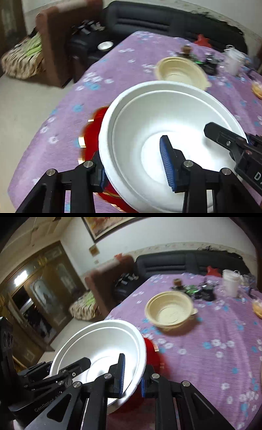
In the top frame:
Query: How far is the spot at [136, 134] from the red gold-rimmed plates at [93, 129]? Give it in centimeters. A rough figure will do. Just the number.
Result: 7
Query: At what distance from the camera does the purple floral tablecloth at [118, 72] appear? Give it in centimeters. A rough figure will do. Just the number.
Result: 37
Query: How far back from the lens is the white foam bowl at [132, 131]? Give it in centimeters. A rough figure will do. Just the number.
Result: 14
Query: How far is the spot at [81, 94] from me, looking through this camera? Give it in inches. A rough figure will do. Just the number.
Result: 12
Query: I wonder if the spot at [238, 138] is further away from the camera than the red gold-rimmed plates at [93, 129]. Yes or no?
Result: no
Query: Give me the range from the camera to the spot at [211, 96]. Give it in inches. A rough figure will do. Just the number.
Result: 6
